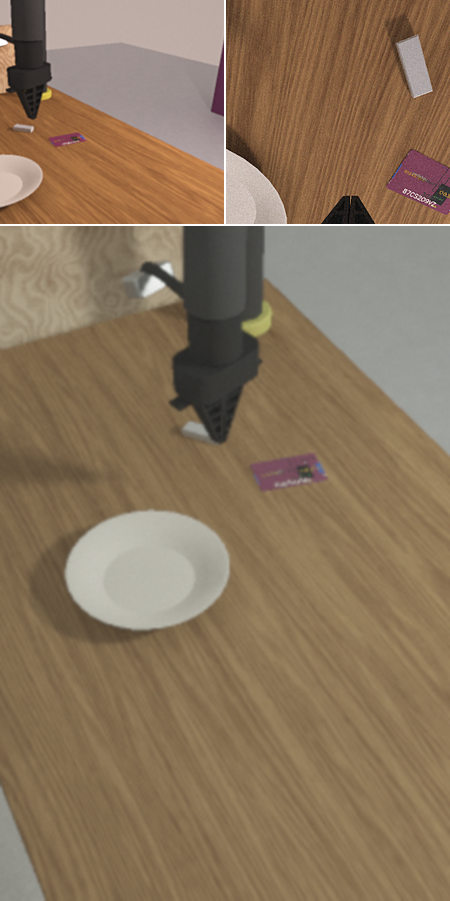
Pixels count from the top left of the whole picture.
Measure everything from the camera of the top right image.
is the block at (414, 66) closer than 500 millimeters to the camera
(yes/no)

Yes

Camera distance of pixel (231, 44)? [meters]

0.225 meters

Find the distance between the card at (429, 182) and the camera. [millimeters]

245 millimeters

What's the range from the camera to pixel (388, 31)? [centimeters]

21.0 centimeters

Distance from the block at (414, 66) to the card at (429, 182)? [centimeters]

13.0 centimeters

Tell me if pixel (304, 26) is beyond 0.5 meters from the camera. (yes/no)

No

